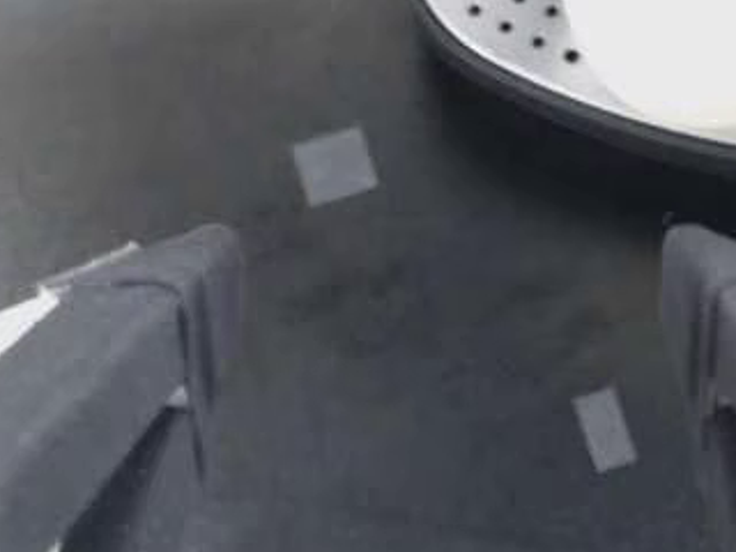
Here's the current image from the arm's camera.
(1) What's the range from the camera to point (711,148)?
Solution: 342mm.
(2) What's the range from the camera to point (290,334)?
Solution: 371mm.
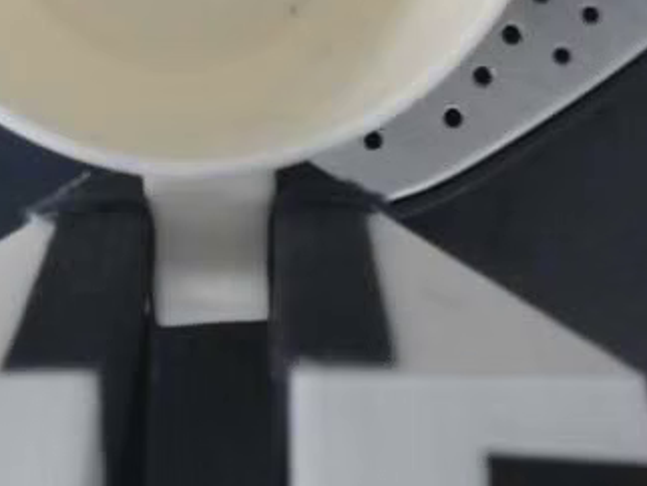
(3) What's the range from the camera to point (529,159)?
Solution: 261mm.
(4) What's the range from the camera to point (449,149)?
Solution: 226mm.
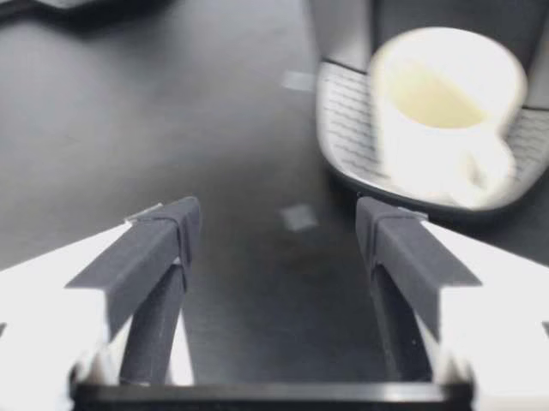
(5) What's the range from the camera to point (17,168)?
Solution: 468mm.
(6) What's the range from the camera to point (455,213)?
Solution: 369mm.
